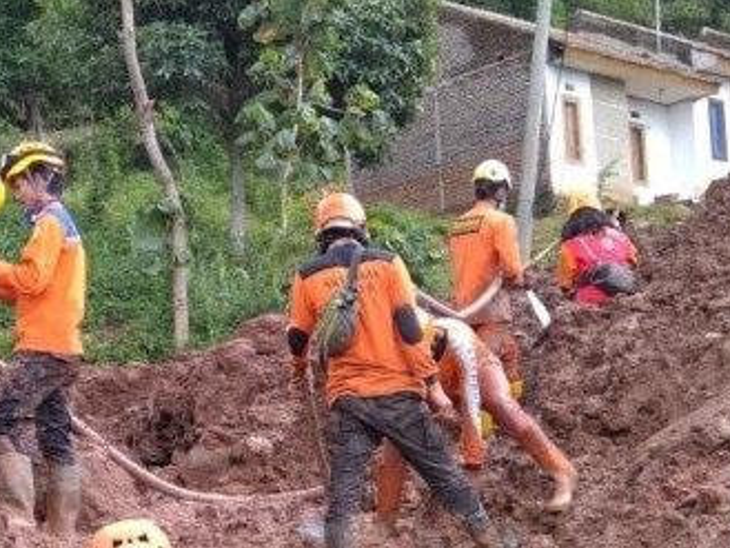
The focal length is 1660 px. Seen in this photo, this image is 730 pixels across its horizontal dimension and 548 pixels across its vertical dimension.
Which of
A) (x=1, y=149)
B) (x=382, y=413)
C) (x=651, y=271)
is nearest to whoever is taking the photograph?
(x=382, y=413)

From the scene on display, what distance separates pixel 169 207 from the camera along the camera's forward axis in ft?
47.6

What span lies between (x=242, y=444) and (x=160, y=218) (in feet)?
17.9

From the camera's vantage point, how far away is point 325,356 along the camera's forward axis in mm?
7150

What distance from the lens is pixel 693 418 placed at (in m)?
8.63

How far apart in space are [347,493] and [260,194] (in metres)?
15.4

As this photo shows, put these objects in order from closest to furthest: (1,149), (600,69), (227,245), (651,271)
(651,271) → (227,245) → (1,149) → (600,69)

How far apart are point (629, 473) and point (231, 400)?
300 centimetres

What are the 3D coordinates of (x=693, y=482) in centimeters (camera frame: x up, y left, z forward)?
(-97, -151, 780)

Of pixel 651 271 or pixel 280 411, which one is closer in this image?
pixel 280 411

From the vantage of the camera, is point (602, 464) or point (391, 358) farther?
point (602, 464)

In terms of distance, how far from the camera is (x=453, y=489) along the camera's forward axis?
7269 millimetres

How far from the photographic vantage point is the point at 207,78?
61.4 ft

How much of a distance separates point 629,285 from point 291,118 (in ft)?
19.9

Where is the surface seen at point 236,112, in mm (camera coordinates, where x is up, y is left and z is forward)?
(1921, 1528, 19690)

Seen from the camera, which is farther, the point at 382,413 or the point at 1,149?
the point at 1,149

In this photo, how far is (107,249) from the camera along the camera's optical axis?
1866 centimetres

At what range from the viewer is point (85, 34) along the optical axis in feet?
61.9

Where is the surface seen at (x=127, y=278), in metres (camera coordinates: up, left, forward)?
(-0.04, 2.50, 17.38)

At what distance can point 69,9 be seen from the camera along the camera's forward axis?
19.7 metres

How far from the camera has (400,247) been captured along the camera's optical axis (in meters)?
17.9

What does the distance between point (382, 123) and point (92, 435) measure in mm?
11035

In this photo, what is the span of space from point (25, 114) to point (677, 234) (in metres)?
11.9
